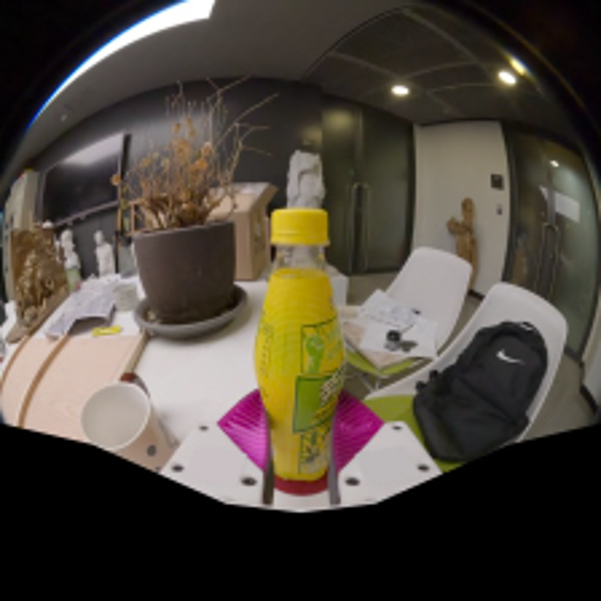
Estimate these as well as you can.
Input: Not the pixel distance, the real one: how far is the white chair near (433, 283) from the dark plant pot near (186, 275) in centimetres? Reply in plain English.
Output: Roughly 102.2cm in a straight line.
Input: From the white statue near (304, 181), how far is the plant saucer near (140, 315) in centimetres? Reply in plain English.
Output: Approximately 196.8cm.
